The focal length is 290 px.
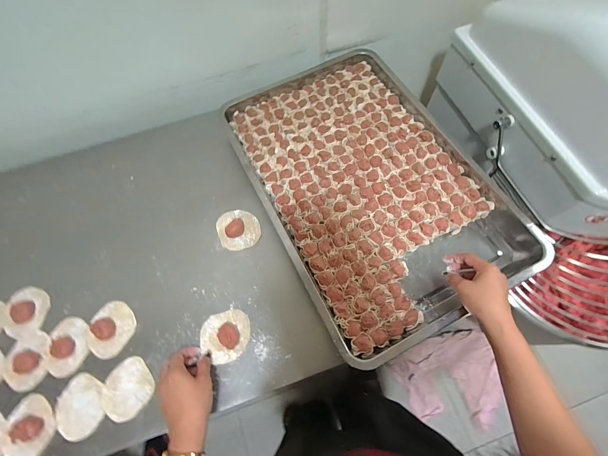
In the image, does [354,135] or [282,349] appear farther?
[354,135]

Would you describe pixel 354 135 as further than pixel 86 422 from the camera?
Yes

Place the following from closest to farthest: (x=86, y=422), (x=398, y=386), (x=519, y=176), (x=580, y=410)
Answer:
1. (x=86, y=422)
2. (x=519, y=176)
3. (x=398, y=386)
4. (x=580, y=410)

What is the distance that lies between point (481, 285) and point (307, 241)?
0.270m

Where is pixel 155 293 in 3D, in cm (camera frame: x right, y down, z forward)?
(-26.9, 12.0, 53.2)

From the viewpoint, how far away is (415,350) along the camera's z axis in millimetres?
1176

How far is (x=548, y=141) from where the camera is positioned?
0.530 metres

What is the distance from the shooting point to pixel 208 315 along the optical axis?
1.693 feet

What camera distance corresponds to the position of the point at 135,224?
0.586m

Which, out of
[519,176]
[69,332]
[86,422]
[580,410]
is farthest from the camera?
[580,410]

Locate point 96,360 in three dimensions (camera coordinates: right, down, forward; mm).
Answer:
(-346, 221, 490)

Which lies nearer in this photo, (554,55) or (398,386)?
(554,55)

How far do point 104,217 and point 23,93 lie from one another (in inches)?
11.58

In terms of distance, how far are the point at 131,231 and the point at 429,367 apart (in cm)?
116.0

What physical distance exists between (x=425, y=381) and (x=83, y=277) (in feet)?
3.839

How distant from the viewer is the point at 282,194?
0.561 meters

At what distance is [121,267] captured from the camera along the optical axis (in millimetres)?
554

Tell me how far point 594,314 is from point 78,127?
3.985 ft

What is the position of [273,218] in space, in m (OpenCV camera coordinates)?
(-0.054, -0.017, 0.526)

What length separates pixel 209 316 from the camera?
19.99 inches

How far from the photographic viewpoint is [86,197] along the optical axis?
60.8 cm

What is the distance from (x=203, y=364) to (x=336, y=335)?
0.212 metres

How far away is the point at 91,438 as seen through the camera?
0.451 metres
